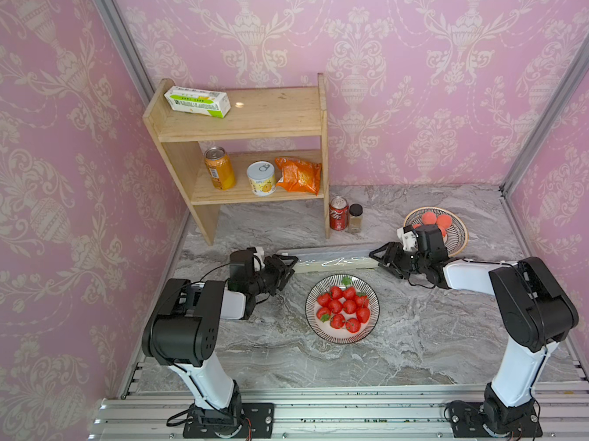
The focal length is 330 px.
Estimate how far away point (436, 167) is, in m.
1.192
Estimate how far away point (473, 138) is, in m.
1.091
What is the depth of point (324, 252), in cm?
97.8
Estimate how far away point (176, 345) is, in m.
0.479
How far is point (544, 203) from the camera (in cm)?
106.4
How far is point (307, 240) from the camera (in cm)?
108.4
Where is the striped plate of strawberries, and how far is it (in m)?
(325, 331), 0.872 m
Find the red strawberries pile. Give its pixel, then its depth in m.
(349, 308), 0.893 m
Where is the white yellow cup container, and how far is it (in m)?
(262, 176), 0.880 m
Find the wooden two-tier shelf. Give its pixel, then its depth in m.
(178, 140), 0.742 m
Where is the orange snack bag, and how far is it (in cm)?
(297, 176), 90.0 cm
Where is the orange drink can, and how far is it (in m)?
(220, 166), 0.852 m
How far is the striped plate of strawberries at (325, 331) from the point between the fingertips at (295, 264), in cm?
21.0
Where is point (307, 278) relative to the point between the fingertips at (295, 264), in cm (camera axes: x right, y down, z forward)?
3.4, 4.6, 3.0
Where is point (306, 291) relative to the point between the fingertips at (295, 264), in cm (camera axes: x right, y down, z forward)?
3.2, 8.0, 0.3
